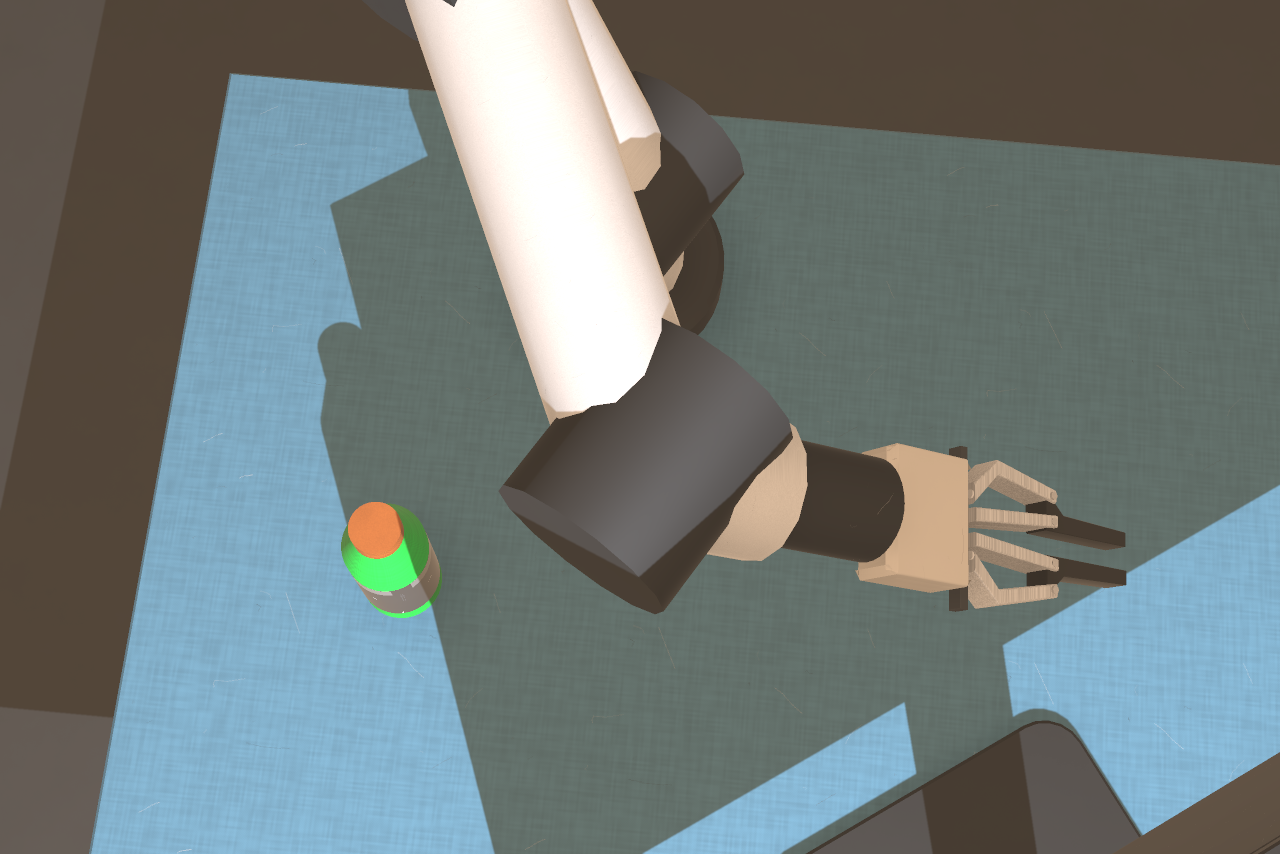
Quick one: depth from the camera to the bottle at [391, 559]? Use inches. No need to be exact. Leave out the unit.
40
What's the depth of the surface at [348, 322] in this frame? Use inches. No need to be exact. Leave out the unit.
46
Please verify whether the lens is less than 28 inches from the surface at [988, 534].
no
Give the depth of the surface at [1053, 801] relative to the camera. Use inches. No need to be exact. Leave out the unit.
43
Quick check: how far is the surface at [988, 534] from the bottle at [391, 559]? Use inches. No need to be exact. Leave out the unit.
15
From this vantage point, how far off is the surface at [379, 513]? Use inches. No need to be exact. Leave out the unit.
40
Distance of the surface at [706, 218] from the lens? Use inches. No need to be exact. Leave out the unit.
42
